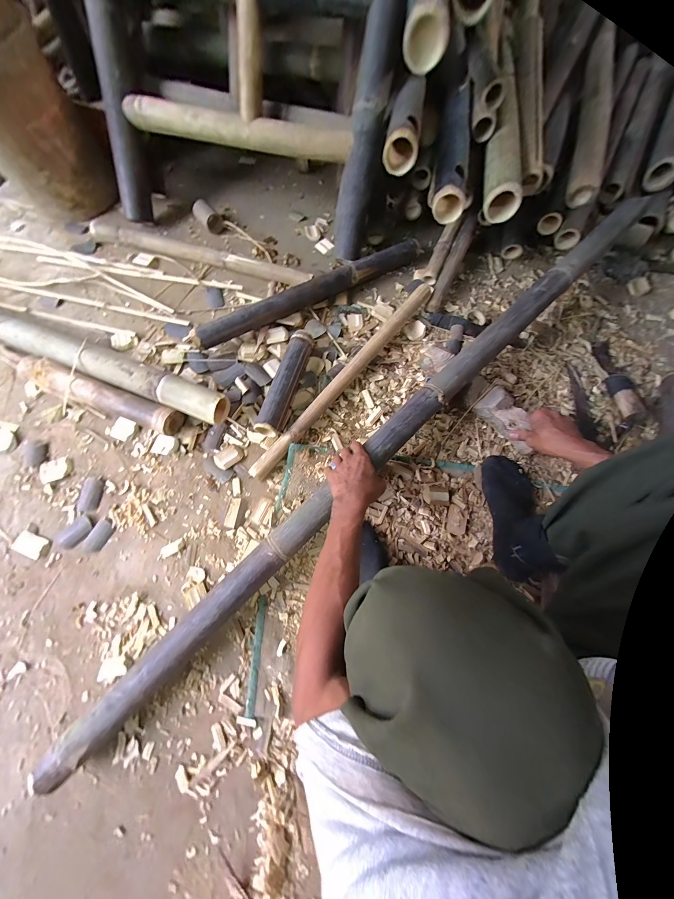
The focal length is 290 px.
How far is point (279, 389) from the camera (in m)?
0.650
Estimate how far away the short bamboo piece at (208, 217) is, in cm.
85.0
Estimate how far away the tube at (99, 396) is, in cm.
66.5
